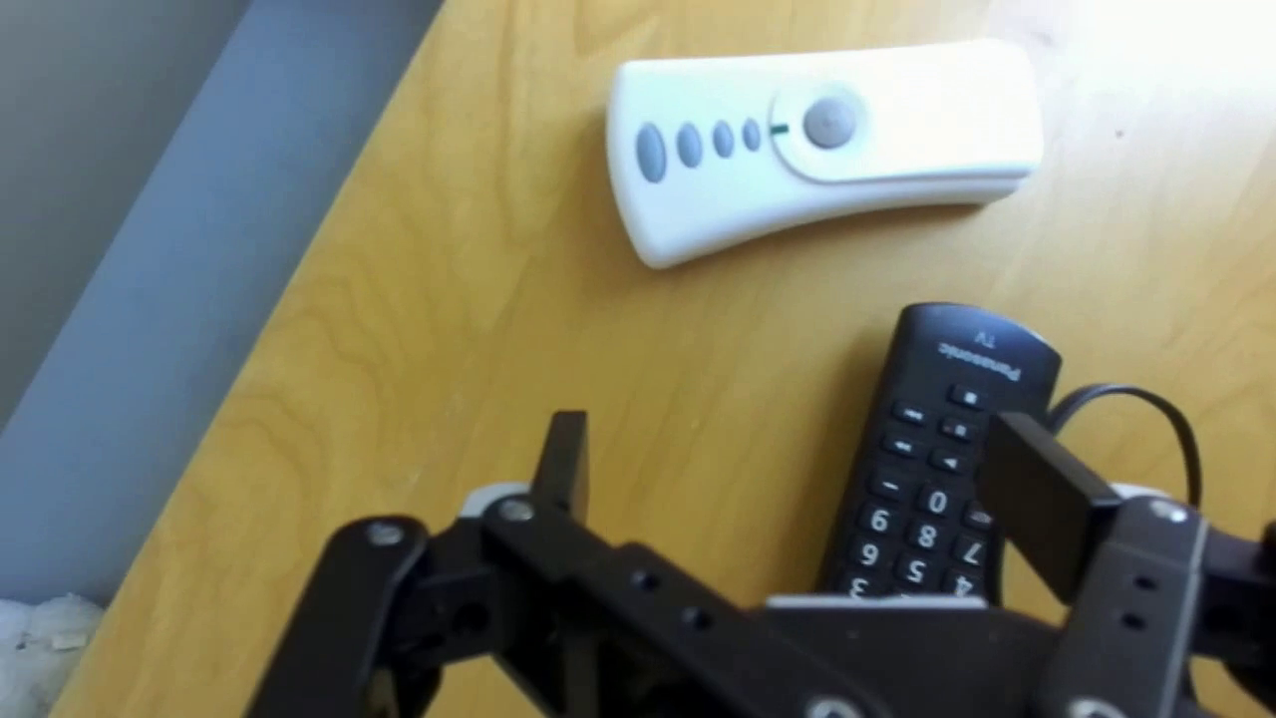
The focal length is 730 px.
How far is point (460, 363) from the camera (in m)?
0.240
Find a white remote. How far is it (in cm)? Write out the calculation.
Position in the image: (826, 139)
Edge pixels: (609, 167), (1041, 131)
Size in pixels = sqrt((1041 - 609)^2 + (167 - 131)^2) = 433 px
Actual size ≈ 13.0 cm
Distance = focal length * actual size / size in pixels = 730 * 13.0 / 433 = 21.9 cm
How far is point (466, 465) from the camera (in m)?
0.239
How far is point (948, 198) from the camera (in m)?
0.225
